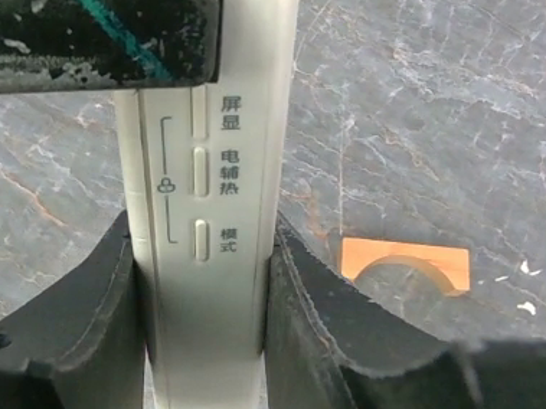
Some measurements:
What's the range from the camera to the orange block at [362, 254]? A rough figure will do.
39 cm
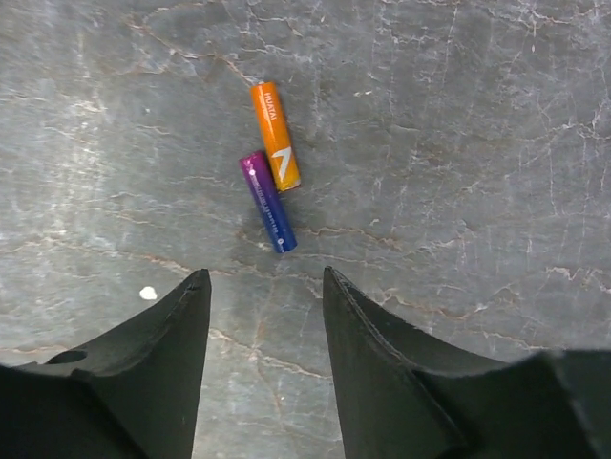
What's the range from the camera to the orange battery at [276, 134]? A rough figure will do.
16 cm
